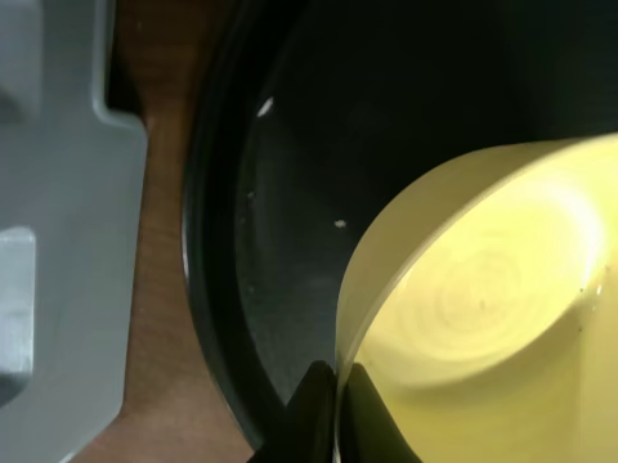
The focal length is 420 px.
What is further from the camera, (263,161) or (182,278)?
(182,278)

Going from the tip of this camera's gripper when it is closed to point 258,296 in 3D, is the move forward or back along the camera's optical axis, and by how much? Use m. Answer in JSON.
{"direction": "forward", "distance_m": 0.106}

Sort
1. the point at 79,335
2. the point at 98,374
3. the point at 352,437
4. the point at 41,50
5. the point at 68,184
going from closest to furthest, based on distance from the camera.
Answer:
the point at 352,437 < the point at 41,50 < the point at 68,184 < the point at 79,335 < the point at 98,374

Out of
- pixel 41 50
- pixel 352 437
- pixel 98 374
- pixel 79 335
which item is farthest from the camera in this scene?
pixel 98 374

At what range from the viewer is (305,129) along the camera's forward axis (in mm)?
180

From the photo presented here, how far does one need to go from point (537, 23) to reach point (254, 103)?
0.117 m

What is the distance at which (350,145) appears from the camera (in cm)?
17.8

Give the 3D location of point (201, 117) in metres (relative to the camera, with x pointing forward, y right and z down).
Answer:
(0.172, -0.043, -0.046)

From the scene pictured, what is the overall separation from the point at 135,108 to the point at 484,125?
151 mm

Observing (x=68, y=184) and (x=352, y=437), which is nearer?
(x=352, y=437)

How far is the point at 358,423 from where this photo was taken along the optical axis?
2.55 inches

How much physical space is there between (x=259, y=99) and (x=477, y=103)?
0.090 metres

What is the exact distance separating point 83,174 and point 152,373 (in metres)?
0.115

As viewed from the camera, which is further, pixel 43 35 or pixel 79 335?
pixel 79 335

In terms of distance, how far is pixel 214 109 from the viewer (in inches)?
6.73

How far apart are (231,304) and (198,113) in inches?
3.41

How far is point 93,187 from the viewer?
16.3 cm

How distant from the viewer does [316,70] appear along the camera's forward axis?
173 millimetres

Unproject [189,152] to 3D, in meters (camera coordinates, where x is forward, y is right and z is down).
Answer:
(0.176, -0.049, -0.033)

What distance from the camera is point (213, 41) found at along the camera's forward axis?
0.177m

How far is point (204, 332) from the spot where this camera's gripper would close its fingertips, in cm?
11.1

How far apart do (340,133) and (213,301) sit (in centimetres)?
9.4

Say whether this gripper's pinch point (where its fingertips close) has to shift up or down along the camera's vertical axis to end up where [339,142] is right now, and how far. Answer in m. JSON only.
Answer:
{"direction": "up", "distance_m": 0.073}

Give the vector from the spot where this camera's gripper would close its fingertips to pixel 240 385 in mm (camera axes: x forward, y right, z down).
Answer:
(104, -38, 38)

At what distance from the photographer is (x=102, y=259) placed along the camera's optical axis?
18.0 centimetres

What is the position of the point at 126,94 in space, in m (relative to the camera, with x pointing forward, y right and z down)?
(0.188, -0.080, -0.060)

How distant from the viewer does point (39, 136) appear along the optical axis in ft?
0.438
